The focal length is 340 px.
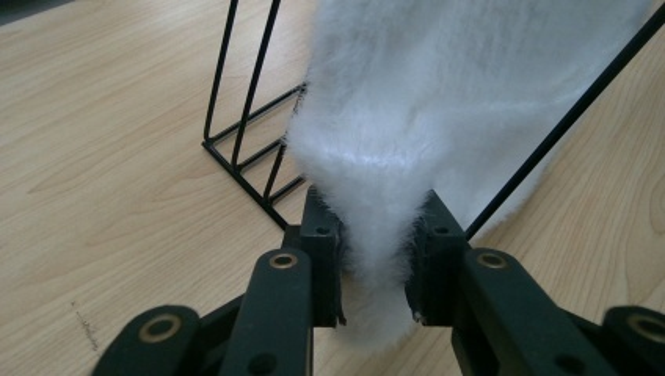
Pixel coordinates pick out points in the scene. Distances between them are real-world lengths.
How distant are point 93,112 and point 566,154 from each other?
33.2 centimetres

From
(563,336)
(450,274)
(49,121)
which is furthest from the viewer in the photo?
(49,121)

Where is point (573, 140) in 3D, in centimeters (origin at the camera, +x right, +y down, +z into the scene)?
(17.3, -3.5, 24.4)

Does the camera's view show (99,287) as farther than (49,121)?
No

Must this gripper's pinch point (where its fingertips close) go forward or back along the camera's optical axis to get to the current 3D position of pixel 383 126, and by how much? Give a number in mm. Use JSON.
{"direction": "back", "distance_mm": 21}

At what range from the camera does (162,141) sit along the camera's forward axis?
225mm

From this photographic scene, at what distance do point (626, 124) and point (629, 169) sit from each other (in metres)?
0.047

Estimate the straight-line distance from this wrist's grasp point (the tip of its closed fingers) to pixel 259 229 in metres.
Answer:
0.098

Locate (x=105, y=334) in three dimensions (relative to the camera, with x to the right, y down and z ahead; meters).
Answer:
(-0.110, 0.071, 0.163)

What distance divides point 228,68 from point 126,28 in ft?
0.343

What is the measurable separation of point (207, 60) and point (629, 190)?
0.316m

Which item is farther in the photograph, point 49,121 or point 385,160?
point 49,121

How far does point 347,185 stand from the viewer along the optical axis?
0.088 meters

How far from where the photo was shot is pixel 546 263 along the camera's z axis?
191 millimetres

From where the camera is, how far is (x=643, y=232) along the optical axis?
0.204 metres

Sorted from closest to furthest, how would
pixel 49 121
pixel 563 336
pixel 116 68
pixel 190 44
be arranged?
pixel 563 336 < pixel 49 121 < pixel 116 68 < pixel 190 44

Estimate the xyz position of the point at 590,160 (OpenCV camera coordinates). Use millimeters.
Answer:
(178, -19, 234)

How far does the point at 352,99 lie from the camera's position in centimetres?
8.9

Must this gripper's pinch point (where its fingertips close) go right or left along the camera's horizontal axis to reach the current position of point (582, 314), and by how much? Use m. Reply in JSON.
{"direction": "right", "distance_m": 0.121}

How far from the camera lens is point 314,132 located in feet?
0.288

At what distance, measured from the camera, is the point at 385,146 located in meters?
0.091

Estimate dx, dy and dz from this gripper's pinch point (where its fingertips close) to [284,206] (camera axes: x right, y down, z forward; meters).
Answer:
(-0.038, 0.003, 0.091)

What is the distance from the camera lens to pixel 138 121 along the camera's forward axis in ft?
0.766

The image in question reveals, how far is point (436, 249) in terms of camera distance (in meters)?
0.076

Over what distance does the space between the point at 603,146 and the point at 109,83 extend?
14.31 inches

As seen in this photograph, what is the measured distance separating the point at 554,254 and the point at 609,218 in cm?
5.0

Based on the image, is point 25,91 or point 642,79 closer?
point 25,91
